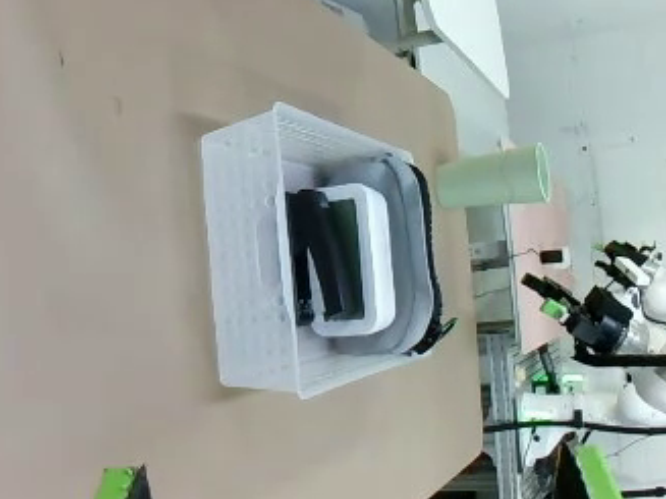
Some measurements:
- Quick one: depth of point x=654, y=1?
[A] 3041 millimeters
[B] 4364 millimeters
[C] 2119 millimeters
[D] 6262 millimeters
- [A]
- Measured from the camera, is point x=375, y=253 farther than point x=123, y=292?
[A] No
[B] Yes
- [B]
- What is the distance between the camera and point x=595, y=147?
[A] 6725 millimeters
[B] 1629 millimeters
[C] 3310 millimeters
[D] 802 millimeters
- [C]
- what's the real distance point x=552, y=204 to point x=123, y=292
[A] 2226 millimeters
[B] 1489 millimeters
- [A]
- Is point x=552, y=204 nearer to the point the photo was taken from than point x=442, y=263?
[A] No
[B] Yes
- [A]
